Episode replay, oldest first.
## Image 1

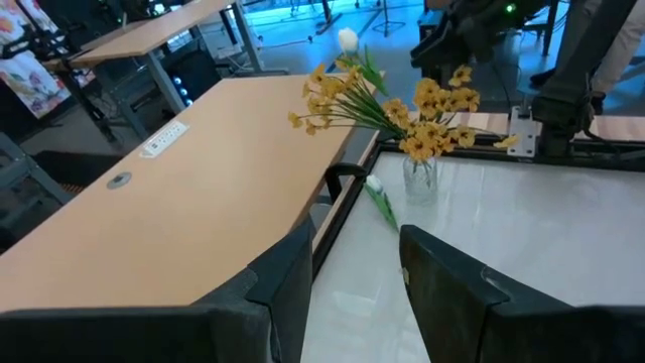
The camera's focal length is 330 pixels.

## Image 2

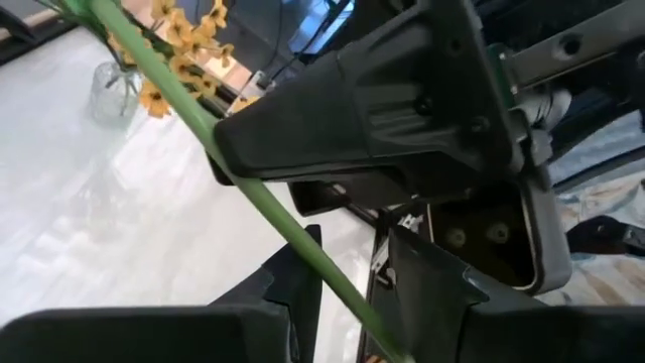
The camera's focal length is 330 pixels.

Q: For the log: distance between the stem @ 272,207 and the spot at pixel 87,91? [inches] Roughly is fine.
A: about 24in
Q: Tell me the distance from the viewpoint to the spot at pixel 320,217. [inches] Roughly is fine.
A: about 29in
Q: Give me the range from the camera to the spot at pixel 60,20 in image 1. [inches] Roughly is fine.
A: about 123in
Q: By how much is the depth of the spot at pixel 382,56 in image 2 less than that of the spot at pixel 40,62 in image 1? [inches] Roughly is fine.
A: 119in
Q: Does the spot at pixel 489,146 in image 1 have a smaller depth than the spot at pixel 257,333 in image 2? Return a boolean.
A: false
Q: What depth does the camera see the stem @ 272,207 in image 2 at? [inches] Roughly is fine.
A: about 3in
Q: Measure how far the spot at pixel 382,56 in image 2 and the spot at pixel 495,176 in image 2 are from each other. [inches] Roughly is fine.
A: about 2in
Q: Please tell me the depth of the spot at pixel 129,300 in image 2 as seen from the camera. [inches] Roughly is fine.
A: about 17in
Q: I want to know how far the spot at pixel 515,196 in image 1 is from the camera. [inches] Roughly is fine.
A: about 25in
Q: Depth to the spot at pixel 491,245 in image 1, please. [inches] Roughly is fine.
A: about 22in
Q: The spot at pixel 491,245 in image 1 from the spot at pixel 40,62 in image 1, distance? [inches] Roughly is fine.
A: about 164in
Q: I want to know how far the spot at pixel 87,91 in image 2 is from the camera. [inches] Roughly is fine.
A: about 21in
